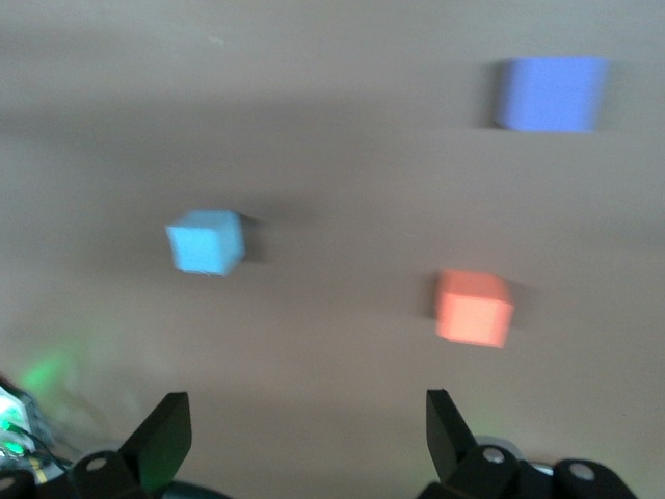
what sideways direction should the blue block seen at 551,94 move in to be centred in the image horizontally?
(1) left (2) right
(1)

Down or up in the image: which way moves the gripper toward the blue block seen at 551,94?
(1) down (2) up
(2)

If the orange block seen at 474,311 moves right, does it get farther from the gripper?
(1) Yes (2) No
(1)

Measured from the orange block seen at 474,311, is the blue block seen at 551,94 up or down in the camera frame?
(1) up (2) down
(1)

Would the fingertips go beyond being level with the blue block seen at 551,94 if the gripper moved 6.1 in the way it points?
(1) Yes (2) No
(2)

